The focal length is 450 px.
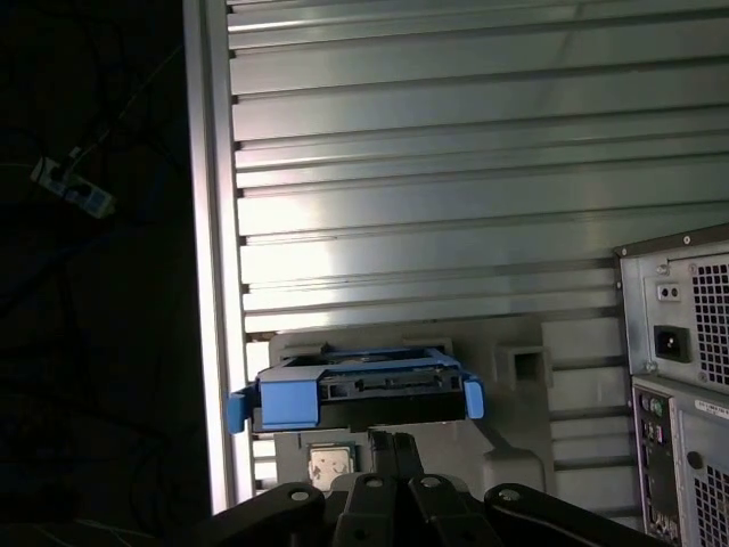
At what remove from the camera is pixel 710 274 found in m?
0.278

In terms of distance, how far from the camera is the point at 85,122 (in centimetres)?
122.9

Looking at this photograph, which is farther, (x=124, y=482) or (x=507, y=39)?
(x=124, y=482)

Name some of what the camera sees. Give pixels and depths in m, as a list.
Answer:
- disk (365, 389): 0.210 m

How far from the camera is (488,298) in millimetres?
364

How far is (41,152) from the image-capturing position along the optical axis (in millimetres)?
1221

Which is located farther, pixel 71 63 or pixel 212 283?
pixel 71 63

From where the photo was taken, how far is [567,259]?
364 millimetres

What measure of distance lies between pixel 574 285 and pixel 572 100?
15.3 centimetres

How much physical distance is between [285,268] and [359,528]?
11.61 inches

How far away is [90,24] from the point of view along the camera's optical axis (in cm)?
124.7

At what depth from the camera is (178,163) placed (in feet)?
4.027

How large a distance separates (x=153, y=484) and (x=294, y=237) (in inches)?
44.47

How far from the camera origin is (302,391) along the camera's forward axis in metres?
0.206

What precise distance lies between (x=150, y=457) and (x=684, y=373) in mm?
1259

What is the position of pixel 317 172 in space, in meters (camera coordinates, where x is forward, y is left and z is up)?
(0.372, 0.039, 0.088)

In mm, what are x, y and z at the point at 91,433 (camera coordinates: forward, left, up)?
(1196, 733, -414)

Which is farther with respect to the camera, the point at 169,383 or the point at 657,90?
the point at 169,383
